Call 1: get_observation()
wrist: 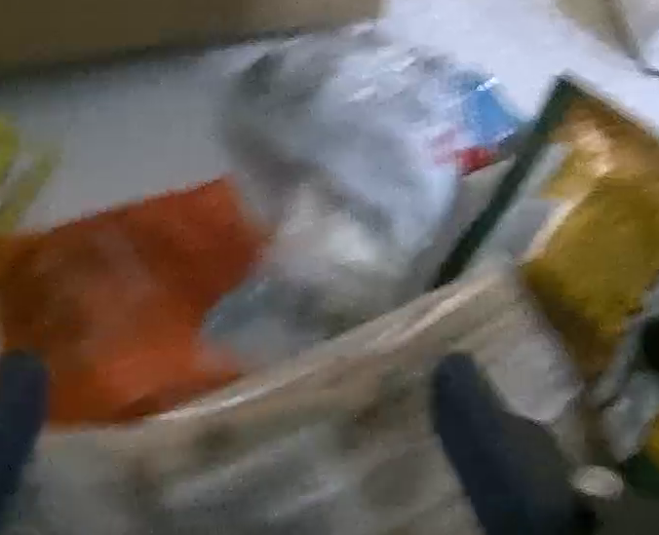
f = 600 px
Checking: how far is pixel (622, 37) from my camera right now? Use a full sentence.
The camera is separated from pixel (622, 37) by 0.379 meters.

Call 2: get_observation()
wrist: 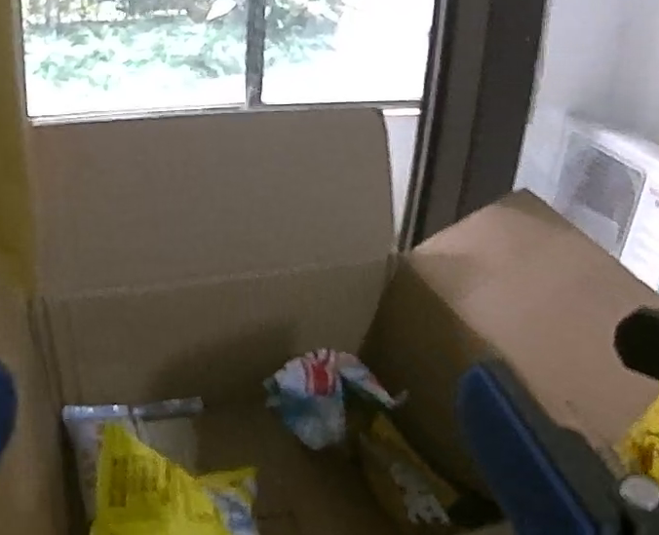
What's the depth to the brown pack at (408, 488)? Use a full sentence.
In this image, the depth of the brown pack at (408, 488) is roughly 0.368 meters.

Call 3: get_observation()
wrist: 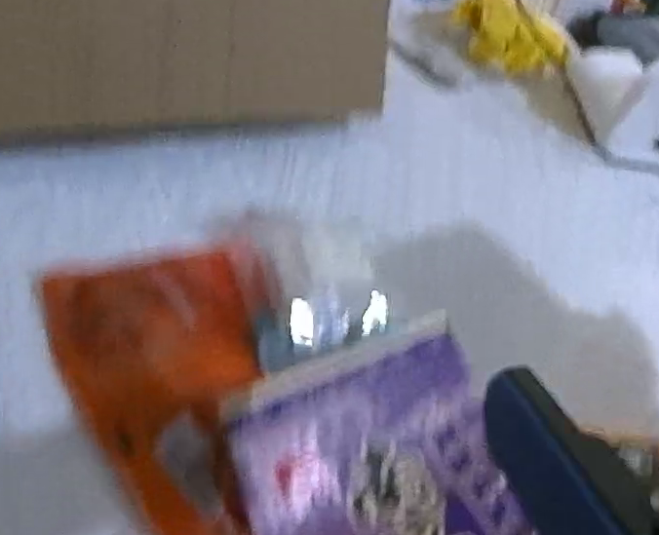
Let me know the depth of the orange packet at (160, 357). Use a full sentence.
The orange packet at (160, 357) is at a depth of 0.204 meters.

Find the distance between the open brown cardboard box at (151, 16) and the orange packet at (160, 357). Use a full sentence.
distance from the open brown cardboard box at (151, 16) to the orange packet at (160, 357) is roughly 0.161 meters

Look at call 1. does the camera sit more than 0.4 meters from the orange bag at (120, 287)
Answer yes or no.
no

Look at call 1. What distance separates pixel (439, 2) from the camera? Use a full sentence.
The picture puts pixel (439, 2) at a depth of 0.355 meters.

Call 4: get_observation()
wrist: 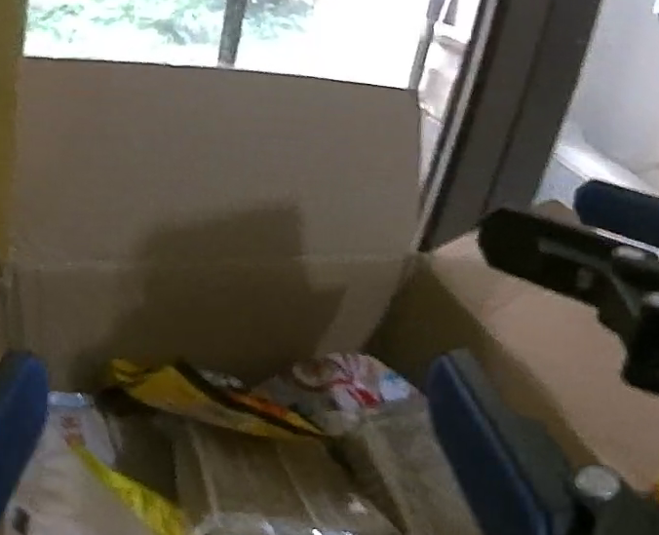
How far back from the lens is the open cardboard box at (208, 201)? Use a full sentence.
The camera sees the open cardboard box at (208, 201) at a depth of 0.330 meters.

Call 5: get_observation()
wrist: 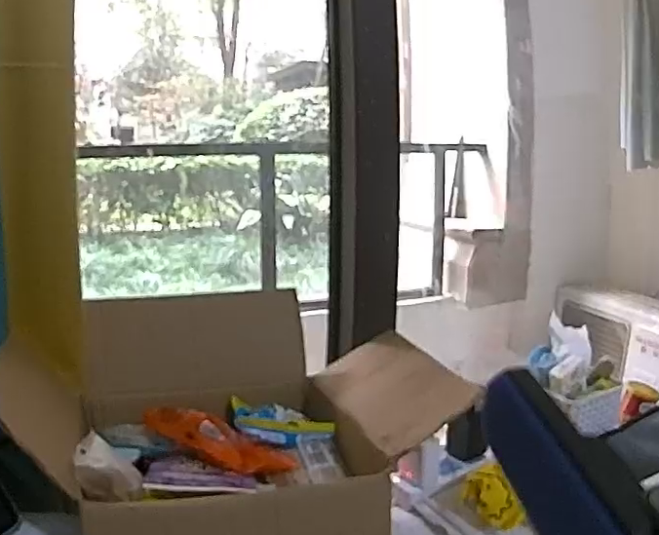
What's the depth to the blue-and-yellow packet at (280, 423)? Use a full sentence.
In camera coordinates, the blue-and-yellow packet at (280, 423) has a depth of 0.622 meters.

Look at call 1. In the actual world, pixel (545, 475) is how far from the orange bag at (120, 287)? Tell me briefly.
Straight-line distance, pixel (545, 475) to the orange bag at (120, 287): 0.149 meters.

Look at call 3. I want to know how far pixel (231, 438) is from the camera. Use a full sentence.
The camera is separated from pixel (231, 438) by 0.185 meters.

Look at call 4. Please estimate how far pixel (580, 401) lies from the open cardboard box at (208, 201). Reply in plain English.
Straight-line distance, pixel (580, 401) to the open cardboard box at (208, 201): 0.238 meters.

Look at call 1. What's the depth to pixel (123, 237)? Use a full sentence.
The estimated depth of pixel (123, 237) from the camera is 0.210 meters.

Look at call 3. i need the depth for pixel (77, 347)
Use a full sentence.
Relative to the camera, pixel (77, 347) sits at a depth of 0.211 meters.

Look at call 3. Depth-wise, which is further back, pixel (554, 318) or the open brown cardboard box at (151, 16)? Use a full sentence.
Looking at pixel (554, 318) and the open brown cardboard box at (151, 16), the one further back is pixel (554, 318).

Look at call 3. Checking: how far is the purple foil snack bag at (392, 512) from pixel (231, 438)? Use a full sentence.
The straight-line distance between the purple foil snack bag at (392, 512) and pixel (231, 438) is 0.058 meters.

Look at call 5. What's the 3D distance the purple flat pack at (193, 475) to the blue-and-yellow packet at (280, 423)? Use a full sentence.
The real-world distance between the purple flat pack at (193, 475) and the blue-and-yellow packet at (280, 423) is approximately 0.139 meters.

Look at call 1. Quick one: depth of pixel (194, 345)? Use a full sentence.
From the look of it, pixel (194, 345) is 0.179 meters from the camera.

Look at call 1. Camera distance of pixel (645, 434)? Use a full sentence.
Along the camera's viewing axis, pixel (645, 434) is 0.148 meters out.

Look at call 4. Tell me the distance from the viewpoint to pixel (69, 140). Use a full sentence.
Pixel (69, 140) lies at roughly 0.283 meters from the camera.

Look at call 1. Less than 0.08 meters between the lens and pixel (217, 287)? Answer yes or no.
no

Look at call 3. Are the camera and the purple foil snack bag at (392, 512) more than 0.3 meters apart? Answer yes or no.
no

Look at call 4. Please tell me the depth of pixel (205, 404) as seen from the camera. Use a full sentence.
From the look of it, pixel (205, 404) is 0.269 meters from the camera.

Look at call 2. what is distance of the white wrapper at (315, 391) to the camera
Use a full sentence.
The camera sees the white wrapper at (315, 391) at a depth of 0.398 meters.

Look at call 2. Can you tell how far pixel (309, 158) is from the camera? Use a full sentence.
Relative to the camera, pixel (309, 158) sits at a depth of 0.421 meters.

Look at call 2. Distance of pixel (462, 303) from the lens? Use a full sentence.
Seen from the camera, pixel (462, 303) lies at a depth of 0.407 meters.

